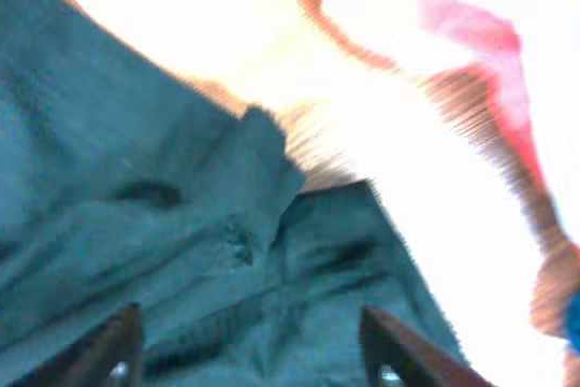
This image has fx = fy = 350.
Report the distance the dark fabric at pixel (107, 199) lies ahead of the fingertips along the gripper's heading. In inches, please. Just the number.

3.3

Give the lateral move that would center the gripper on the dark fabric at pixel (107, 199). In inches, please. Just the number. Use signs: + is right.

-3.0

